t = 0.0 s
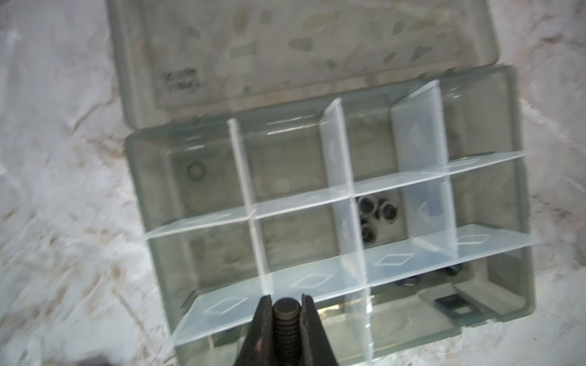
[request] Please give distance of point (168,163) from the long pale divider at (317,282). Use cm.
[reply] 16.4 centimeters.
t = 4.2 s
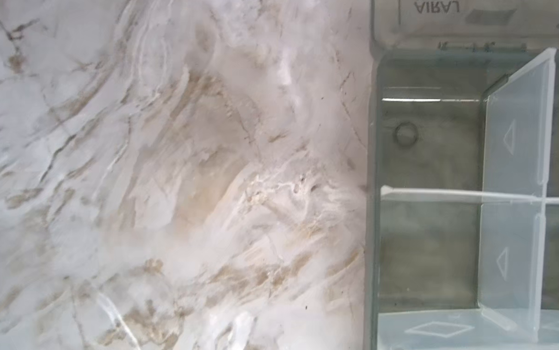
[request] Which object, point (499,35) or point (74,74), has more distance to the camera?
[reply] Point (74,74).
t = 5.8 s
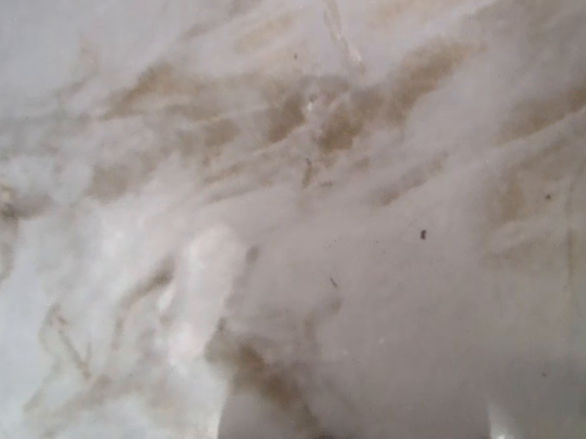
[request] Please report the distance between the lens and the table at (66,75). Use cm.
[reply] 9.5 centimeters.
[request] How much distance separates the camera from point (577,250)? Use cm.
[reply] 8.3 centimeters.
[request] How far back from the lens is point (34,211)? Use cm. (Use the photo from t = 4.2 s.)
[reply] 22.9 centimeters.
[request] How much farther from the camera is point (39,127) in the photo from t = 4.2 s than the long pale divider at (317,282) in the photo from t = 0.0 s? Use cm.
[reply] 6.9 centimeters.
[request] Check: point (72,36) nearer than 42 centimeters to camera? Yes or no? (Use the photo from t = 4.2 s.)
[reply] Yes.
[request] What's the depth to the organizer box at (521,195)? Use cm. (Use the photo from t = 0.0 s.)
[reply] 17.4 centimeters.
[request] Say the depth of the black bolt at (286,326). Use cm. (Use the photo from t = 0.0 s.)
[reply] 8.0 centimeters.
